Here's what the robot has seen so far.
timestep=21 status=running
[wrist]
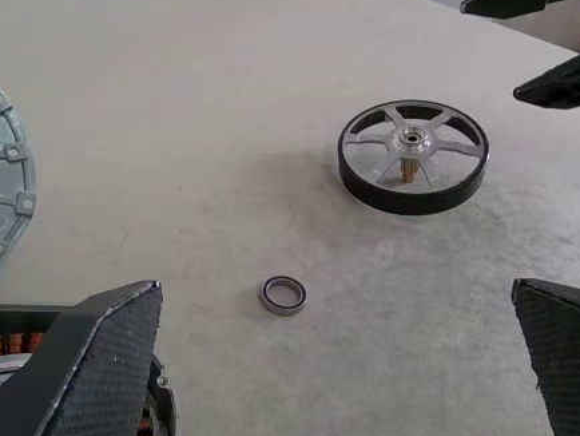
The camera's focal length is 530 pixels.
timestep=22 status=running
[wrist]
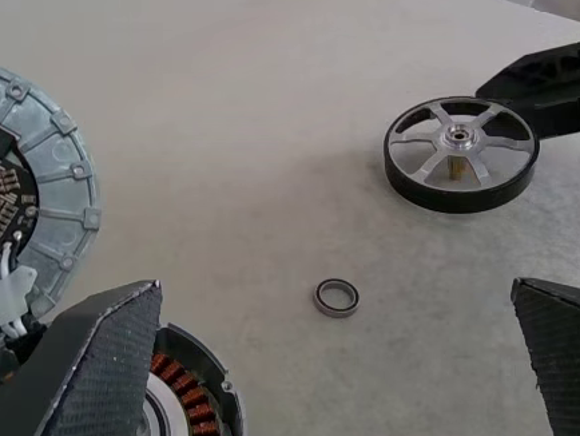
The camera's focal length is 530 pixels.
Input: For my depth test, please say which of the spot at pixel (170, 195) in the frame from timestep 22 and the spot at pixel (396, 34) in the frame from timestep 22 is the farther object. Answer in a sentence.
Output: Checking the spot at pixel (170, 195) in the frame from timestep 22 against the spot at pixel (396, 34) in the frame from timestep 22, the farther from the camera turns out to be the spot at pixel (396, 34) in the frame from timestep 22.
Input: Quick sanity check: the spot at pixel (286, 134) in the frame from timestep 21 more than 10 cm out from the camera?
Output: yes
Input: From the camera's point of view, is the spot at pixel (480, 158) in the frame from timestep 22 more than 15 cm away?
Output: yes
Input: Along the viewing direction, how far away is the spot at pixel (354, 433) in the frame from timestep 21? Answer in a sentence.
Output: In camera coordinates, the spot at pixel (354, 433) in the frame from timestep 21 has a depth of 17.6 cm.
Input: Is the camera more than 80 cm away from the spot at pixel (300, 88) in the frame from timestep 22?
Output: no
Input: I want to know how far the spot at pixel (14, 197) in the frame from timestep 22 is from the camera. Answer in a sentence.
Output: Seen from the camera, the spot at pixel (14, 197) in the frame from timestep 22 lies at a depth of 15.2 cm.
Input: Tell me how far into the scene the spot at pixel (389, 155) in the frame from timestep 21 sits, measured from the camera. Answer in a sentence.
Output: Along the camera's viewing axis, the spot at pixel (389, 155) in the frame from timestep 21 is 28.6 cm out.
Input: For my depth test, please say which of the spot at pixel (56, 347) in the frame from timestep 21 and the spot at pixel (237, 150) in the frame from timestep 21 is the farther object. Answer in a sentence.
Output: From the camera's viewpoint, the farther of the spot at pixel (56, 347) in the frame from timestep 21 and the spot at pixel (237, 150) in the frame from timestep 21 is the spot at pixel (237, 150) in the frame from timestep 21.
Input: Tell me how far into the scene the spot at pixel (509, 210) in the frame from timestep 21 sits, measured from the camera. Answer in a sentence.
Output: In camera coordinates, the spot at pixel (509, 210) in the frame from timestep 21 has a depth of 29.3 cm.
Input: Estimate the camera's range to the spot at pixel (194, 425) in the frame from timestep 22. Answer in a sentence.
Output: The distance from the camera to the spot at pixel (194, 425) in the frame from timestep 22 is 14.6 cm.
